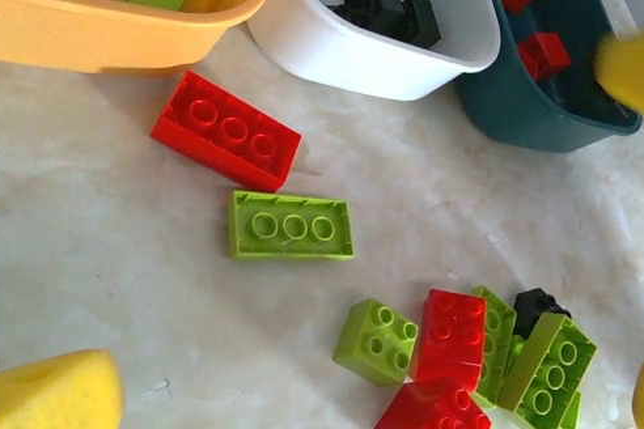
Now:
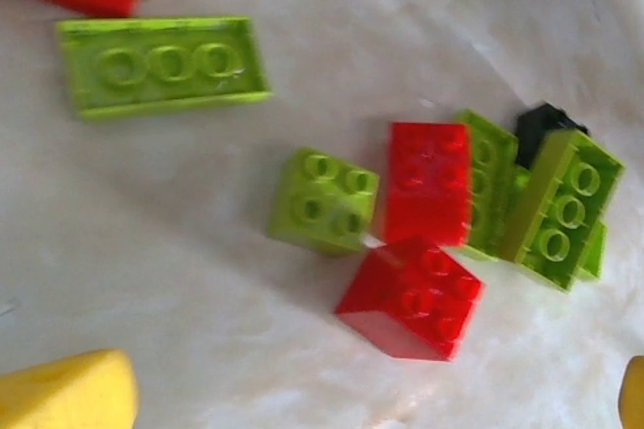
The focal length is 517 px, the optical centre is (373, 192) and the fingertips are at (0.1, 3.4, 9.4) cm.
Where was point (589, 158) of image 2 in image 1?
[572, 337]
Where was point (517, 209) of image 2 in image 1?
[514, 369]
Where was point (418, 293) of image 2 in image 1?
[448, 419]
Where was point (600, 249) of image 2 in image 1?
[575, 412]
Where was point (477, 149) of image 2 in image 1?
[487, 317]
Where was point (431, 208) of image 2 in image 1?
[454, 358]
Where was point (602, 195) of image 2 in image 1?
[580, 368]
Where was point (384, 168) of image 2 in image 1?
[421, 321]
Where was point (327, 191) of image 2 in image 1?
[387, 334]
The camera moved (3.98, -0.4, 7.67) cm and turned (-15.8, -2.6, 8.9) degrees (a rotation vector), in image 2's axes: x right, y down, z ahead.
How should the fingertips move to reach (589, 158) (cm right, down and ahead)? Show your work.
Same point in image 1: (572, 337)
Lens distortion: small, but the point shifts too little to triangulate reliably
Depth ≈ 22.7 cm
Right of the camera = (x − centre x) × depth / focal length = (589 − 373) × 22.7 / 517 = 9.5 cm
Down from the camera = (y − centre y) × depth / focal length = (158 − 192) × 22.7 / 517 = -1.5 cm
Offset = (right, down, depth) − fingertips = (9.5, -1.5, 22.7) − (0.1, 3.4, 9.4) = (9.4, -4.9, 13.3) cm
Between the fingers? no
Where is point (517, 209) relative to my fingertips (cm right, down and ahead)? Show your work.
Same point in image 1: (514, 369)
Lens distortion: small, but the point shifts too little to triangulate reliably
Depth ≈ 22.5 cm
Right of the camera = (x − centre x) × depth / focal length = (517 − 373) × 22.5 / 517 = 6.3 cm
Down from the camera = (y − centre y) × depth / focal length = (209 − 192) × 22.5 / 517 = 0.7 cm
Offset = (right, down, depth) − fingertips = (6.3, 0.7, 22.5) − (0.1, 3.4, 9.4) = (6.2, -2.7, 13.1) cm
Between the fingers? no
